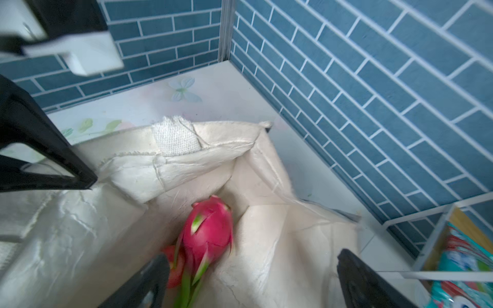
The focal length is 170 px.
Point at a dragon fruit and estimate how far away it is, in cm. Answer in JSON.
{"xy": [206, 235], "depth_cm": 27.7}
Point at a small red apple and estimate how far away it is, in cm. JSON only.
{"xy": [175, 270], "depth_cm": 27.5}
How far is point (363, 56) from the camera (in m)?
0.369
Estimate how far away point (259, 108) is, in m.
0.584
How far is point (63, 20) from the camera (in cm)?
9.7
